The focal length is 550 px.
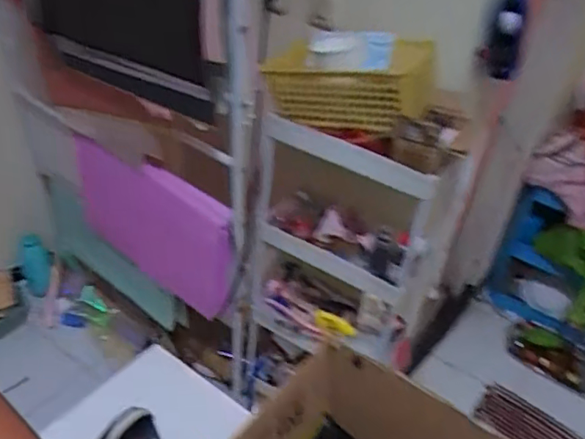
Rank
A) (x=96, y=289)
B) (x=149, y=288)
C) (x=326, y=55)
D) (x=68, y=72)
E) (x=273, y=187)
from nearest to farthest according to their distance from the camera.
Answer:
(x=326, y=55) → (x=68, y=72) → (x=273, y=187) → (x=149, y=288) → (x=96, y=289)

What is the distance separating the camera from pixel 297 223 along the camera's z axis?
3.969 ft

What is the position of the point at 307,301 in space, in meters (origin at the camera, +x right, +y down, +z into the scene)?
(0.037, 0.199, 1.323)

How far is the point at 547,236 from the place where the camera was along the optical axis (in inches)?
76.17

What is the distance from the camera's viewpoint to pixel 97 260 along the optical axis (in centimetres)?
160.8

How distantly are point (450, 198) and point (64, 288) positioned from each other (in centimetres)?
135.7

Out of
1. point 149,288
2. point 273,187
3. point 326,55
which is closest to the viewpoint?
point 326,55

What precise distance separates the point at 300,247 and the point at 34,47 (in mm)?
754

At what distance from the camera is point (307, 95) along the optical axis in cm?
98.0

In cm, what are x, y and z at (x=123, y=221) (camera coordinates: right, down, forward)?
(-44.7, 0.5, 144.4)

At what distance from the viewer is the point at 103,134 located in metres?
1.295

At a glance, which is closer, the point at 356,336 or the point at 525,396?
the point at 356,336

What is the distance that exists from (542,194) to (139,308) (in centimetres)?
136.5

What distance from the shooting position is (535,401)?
6.011 feet

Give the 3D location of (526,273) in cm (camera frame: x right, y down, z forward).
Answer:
(90.6, 20.9, 210.9)

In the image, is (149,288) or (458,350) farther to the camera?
(458,350)

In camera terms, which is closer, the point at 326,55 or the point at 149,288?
the point at 326,55

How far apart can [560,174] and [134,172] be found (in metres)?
1.364

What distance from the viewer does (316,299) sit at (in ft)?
4.372

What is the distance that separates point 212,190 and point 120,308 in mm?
714

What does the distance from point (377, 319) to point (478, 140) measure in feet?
1.477

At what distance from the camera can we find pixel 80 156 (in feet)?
4.639

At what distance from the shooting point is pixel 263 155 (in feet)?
4.004
